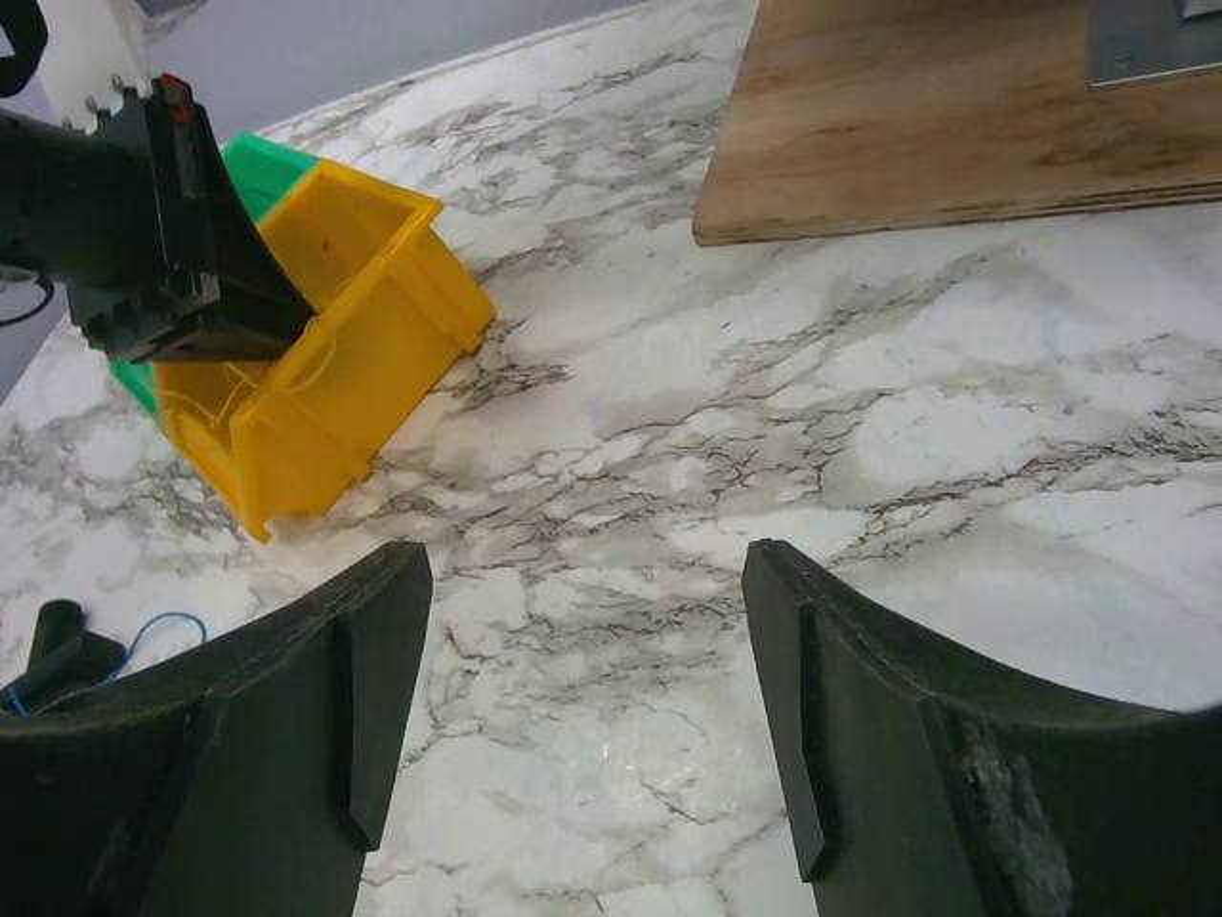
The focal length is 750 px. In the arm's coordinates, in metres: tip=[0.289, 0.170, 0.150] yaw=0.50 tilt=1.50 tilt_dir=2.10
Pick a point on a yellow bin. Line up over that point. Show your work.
Yellow bin: at (287, 430)
Where the gripper would land: (757, 737)
Offset right in the picture ≈ -0.195 m
Offset up in the picture ≈ 0.148 m
Picture right, in the arm's axes = (cos(yaw), sin(yaw)) = (cos(0.50), sin(0.50)) = (0.878, 0.479)
Picture up, in the arm's axes = (-sin(yaw), cos(yaw)) = (-0.479, 0.878)
Move = offset right × picture right + offset up × picture up = -0.195 × (0.878, 0.479) + 0.148 × (-0.479, 0.878) = (-0.242, 0.037) m
Target = tip + move = (0.289, 0.170) + (-0.242, 0.037) = (0.047, 0.207) m
Distance to move = √((-0.242)² + 0.037²) = 0.245 m
Lined up to begin with (within 0.02 m)? 0.245 ≥ 0.02, so no
